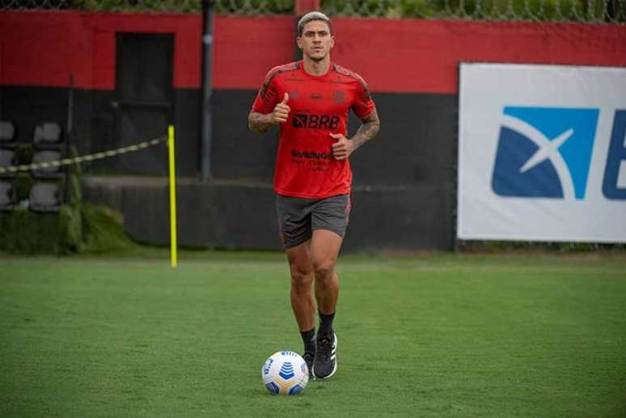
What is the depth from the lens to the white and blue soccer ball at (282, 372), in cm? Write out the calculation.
Edges: (261, 372), (309, 372)
Actual span parallel to the image plane ≈ 28.6 cm
Span in pixels = 309 − 261 = 48 px
Focal length ≈ 2470 px
Distance = focal length × actual span / span in pixels = 2470 × 28.6 / 48 = 1471.7 cm
